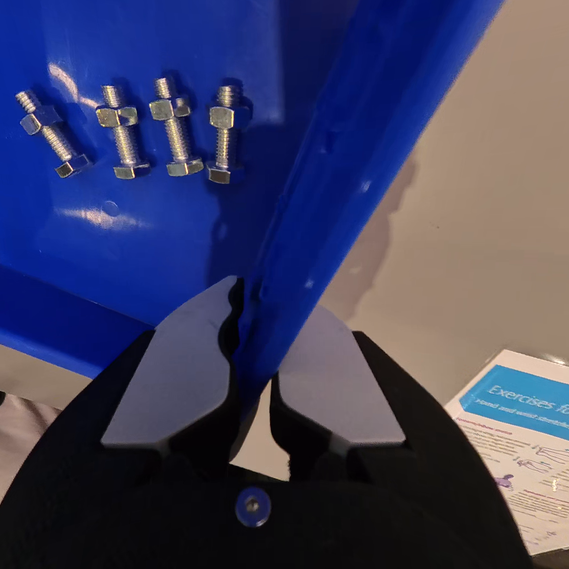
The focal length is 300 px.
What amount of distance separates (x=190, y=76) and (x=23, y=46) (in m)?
0.082

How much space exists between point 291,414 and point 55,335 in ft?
0.658

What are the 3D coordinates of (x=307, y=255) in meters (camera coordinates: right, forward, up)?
(0.005, 0.074, 0.007)

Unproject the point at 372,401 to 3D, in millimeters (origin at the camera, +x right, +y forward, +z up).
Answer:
(21, 74, -29)

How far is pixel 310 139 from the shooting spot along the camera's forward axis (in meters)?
0.129

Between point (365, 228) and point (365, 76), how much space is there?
3.71 inches

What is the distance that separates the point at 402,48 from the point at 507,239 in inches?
5.21

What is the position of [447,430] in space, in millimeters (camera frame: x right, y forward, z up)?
(36, 69, -33)

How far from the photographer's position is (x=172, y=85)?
0.130 m

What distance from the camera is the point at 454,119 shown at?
13.0 centimetres

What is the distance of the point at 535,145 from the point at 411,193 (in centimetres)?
4.6

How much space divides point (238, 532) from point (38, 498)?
0.038 metres

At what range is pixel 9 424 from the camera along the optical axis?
12.91 inches

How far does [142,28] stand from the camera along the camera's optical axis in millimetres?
123

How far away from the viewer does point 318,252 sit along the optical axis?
0.221ft

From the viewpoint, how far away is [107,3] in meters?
0.120

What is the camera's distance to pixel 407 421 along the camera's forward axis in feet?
0.229

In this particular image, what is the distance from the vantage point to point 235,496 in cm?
4.9
